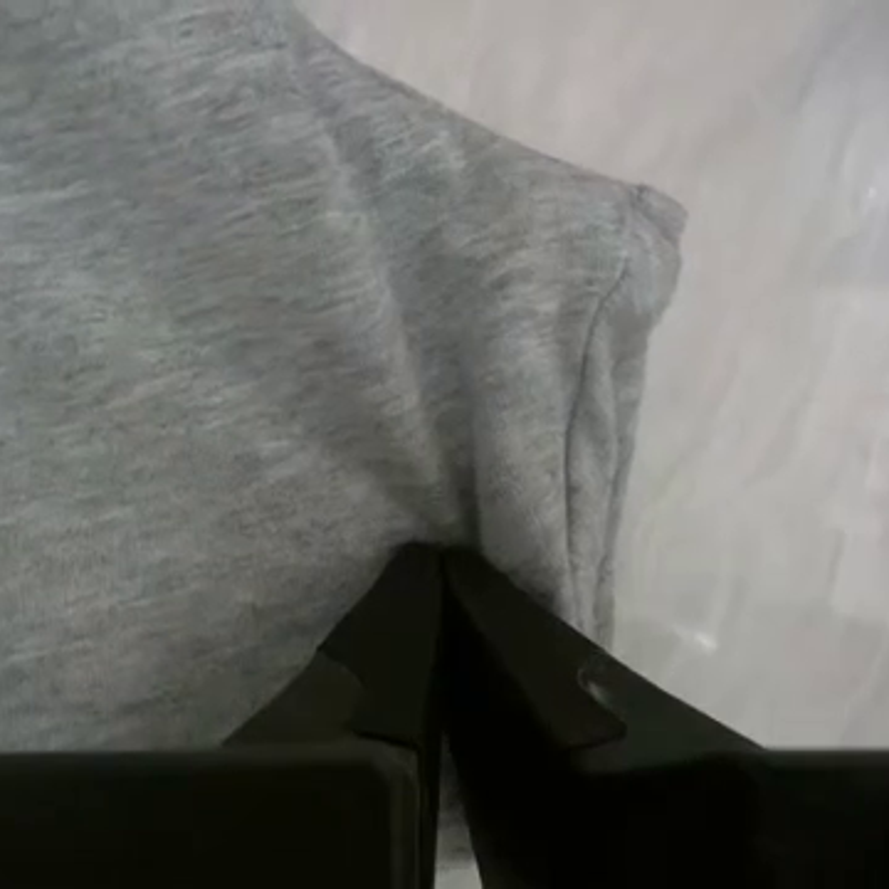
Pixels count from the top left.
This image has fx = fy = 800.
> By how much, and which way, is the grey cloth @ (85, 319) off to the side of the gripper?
0.042m to the left
